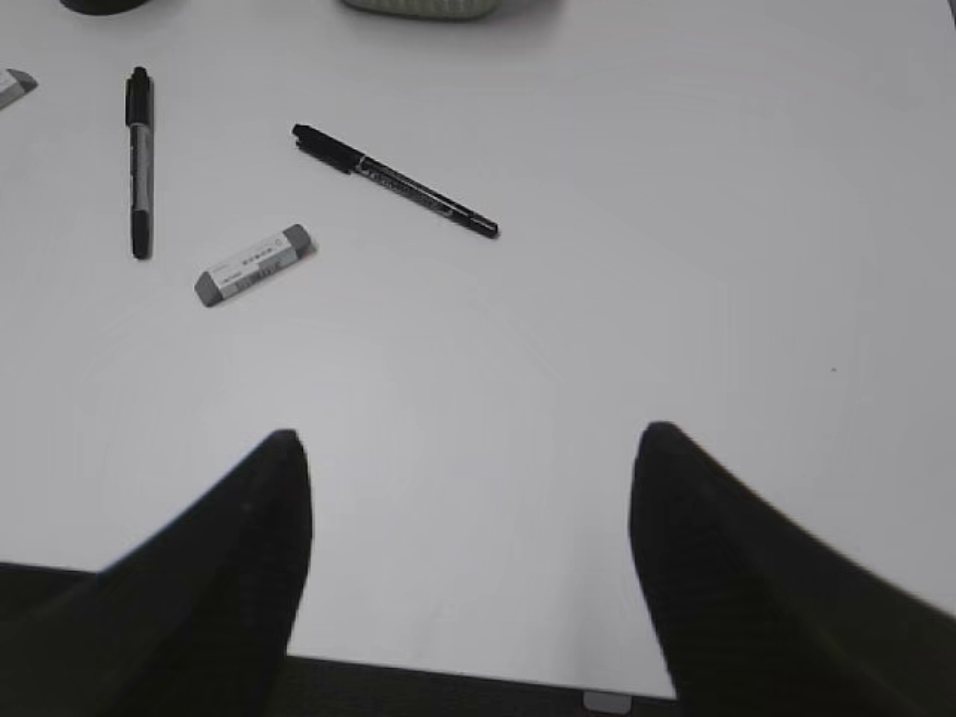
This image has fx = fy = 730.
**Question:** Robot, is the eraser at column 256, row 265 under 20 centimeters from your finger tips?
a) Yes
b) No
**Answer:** b) No

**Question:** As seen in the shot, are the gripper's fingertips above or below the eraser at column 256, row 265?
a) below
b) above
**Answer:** a) below

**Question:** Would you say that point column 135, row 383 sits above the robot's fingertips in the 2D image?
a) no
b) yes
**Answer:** b) yes

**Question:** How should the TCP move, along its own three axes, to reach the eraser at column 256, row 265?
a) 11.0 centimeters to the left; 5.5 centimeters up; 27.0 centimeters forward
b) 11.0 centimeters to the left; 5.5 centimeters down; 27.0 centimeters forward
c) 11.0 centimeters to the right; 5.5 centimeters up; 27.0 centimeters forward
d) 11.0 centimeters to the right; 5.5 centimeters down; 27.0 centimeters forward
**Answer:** b) 11.0 centimeters to the left; 5.5 centimeters down; 27.0 centimeters forward

